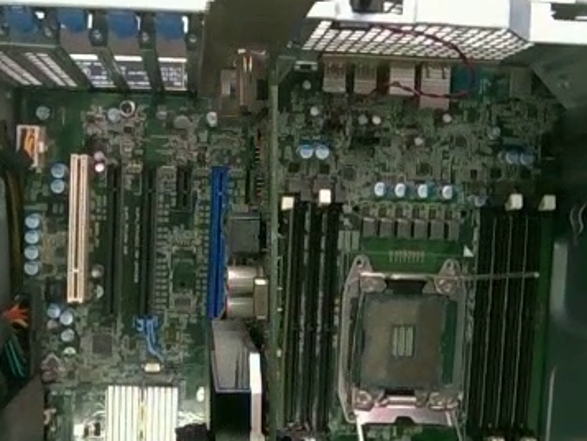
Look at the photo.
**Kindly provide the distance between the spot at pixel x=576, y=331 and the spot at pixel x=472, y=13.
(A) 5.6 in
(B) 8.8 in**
(B) 8.8 in

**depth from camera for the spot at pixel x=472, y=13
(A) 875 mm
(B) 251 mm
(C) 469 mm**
(B) 251 mm

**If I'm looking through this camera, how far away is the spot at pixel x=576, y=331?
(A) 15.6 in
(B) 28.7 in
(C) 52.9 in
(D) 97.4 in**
(A) 15.6 in

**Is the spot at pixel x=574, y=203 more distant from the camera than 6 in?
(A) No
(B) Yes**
(B) Yes

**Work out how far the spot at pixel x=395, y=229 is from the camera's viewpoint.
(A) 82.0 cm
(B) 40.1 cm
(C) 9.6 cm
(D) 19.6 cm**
(B) 40.1 cm

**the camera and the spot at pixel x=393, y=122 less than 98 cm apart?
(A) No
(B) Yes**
(B) Yes

